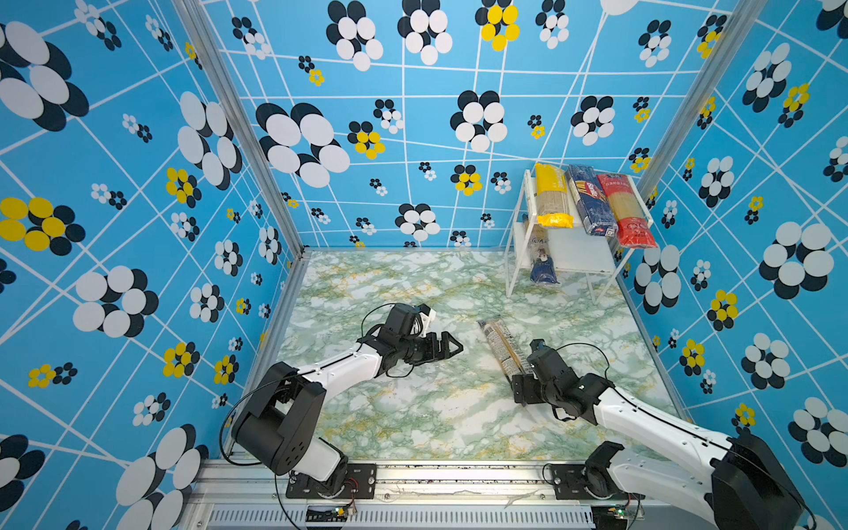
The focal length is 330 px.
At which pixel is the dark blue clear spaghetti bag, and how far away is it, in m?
(543, 269), 0.900 m
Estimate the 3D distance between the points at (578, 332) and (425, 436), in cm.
55.3
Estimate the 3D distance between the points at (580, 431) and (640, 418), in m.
0.345
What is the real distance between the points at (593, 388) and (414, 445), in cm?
45.2
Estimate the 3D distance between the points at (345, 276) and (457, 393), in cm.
56.4
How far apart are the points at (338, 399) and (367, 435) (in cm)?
12.5
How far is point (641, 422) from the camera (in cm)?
51.5
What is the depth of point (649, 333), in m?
1.045
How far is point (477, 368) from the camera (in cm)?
93.0
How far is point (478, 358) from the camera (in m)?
0.950
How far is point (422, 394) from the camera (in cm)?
88.7
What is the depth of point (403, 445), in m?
0.805
